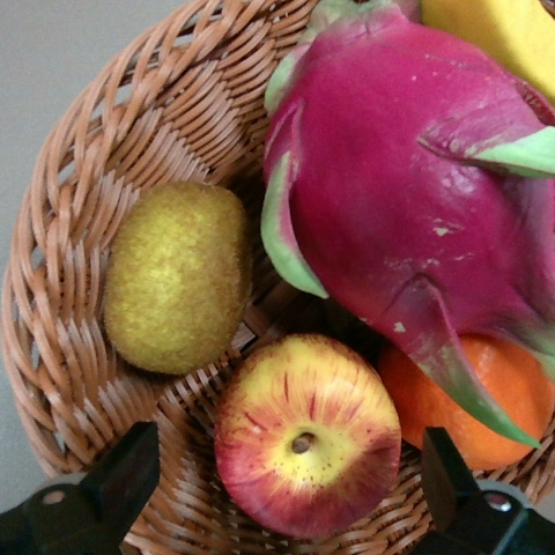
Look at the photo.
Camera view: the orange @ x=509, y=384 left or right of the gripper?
right
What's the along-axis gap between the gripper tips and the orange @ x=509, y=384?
7 millimetres
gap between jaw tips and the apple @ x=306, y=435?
10 millimetres
